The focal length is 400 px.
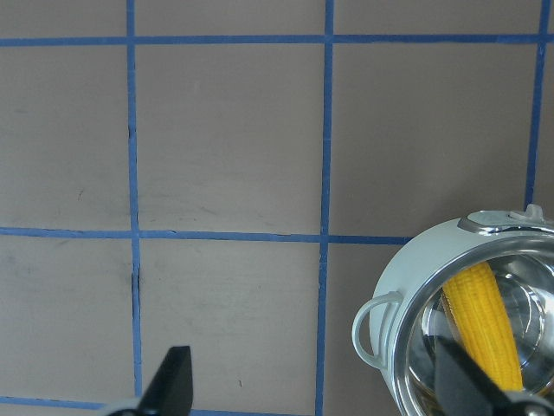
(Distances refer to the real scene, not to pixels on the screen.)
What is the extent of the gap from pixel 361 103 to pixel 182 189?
242mm

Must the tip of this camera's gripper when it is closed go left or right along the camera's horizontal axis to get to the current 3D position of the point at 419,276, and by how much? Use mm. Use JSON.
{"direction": "right", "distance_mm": 117}

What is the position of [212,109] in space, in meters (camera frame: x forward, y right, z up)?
(0.486, -0.083, 0.118)

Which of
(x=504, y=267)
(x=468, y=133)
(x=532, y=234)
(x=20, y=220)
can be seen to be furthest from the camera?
(x=20, y=220)

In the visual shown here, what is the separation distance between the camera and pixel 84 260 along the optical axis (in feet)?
1.70

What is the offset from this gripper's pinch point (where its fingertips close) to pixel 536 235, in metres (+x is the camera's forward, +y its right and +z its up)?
(0.195, 0.216, 0.034)

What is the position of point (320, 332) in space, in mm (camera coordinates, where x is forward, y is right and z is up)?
(506, 50, -158)

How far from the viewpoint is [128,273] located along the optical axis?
51.6cm

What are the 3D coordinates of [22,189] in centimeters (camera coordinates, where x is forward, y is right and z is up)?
(51.4, -33.3, 2.3)

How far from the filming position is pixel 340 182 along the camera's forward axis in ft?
1.59

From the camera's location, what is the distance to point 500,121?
465mm

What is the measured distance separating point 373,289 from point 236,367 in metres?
0.20

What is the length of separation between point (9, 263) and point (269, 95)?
1.325 ft

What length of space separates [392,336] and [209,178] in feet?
0.91

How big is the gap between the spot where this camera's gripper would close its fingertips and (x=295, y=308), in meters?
0.35

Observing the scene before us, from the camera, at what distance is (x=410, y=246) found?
0.42 metres

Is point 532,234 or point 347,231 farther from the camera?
point 347,231

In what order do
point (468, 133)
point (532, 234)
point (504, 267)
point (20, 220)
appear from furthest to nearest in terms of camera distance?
point (20, 220) → point (468, 133) → point (504, 267) → point (532, 234)

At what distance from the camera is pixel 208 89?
1.588 feet

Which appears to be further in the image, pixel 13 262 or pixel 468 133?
pixel 13 262

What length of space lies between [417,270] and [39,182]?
1.533 feet

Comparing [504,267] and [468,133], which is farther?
[468,133]

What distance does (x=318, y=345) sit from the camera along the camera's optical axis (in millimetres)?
508

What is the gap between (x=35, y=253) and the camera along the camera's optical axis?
522 mm

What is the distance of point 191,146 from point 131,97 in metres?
0.10

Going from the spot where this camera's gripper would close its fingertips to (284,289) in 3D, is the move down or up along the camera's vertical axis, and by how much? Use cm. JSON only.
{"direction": "down", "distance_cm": 4.5}

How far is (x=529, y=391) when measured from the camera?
0.43 meters
